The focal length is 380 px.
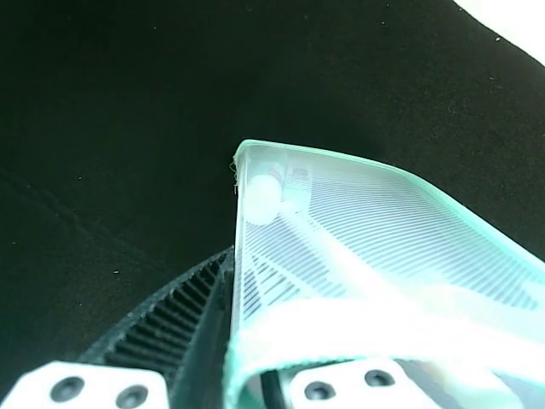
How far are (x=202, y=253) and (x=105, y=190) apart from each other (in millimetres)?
70

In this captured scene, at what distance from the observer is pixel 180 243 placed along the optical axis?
0.240m

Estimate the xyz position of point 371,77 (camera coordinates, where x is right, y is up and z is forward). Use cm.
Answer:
(6.4, 8.1, 25.1)

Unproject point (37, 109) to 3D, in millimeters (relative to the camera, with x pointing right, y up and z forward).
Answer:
(-139, 54, 228)

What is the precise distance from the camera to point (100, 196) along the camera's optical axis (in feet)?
0.768

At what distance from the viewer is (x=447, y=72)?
0.844ft

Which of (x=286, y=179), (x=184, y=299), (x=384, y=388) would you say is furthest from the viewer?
(x=286, y=179)

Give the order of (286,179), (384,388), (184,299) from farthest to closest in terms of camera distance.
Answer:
1. (286,179)
2. (184,299)
3. (384,388)

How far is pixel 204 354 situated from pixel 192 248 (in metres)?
0.146

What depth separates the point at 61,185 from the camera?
23.1 cm

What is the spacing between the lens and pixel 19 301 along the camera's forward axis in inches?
9.00

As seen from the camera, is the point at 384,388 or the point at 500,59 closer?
the point at 384,388

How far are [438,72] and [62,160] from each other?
0.802 feet

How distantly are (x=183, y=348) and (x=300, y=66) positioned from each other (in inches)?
7.88

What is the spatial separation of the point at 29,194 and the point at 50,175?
17 mm

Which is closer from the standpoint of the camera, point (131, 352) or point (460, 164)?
point (131, 352)

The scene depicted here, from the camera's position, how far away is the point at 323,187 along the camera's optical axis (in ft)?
0.731

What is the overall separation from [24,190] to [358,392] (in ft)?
0.759

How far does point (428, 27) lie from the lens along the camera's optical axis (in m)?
0.255

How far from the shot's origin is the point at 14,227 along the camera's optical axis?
22.9cm

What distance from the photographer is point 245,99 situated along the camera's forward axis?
24.2 cm

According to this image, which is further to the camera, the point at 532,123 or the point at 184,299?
the point at 532,123

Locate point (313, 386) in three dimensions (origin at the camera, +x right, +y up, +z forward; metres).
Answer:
(0.008, -0.035, 0.073)
